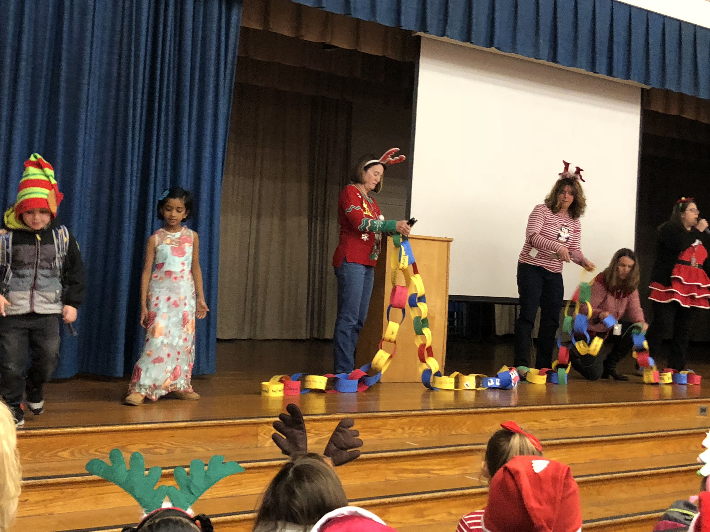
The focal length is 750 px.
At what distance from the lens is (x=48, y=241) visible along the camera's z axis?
292 centimetres

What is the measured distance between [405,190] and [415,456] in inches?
204

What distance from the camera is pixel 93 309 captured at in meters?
4.00

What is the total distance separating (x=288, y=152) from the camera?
7386 mm

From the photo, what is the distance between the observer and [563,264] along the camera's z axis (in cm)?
527

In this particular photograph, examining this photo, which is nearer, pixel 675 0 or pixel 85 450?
pixel 85 450

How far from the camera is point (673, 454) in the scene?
12.7 ft

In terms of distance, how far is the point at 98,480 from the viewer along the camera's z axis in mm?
2461

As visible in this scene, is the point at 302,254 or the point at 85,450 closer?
the point at 85,450

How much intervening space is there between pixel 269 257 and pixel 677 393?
13.2 feet

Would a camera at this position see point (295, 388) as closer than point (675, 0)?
Yes

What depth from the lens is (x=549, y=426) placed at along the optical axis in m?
3.79

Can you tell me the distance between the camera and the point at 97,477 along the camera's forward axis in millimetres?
2438

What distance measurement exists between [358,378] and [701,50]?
4.23m

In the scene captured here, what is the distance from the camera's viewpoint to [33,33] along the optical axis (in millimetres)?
3784

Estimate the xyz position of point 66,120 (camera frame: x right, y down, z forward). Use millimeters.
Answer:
(-1505, -759, 3880)

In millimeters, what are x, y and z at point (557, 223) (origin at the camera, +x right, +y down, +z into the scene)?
(1334, -278, 4933)

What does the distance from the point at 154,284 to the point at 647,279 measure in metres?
8.07

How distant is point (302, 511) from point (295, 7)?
4.09 metres

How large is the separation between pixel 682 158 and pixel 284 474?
351 inches

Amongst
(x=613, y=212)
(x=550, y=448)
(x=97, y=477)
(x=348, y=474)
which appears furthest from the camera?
(x=613, y=212)

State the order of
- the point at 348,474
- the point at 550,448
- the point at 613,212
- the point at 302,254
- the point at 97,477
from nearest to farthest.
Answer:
the point at 97,477
the point at 348,474
the point at 550,448
the point at 613,212
the point at 302,254

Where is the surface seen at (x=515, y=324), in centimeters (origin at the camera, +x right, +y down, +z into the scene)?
(105, 38, 491)
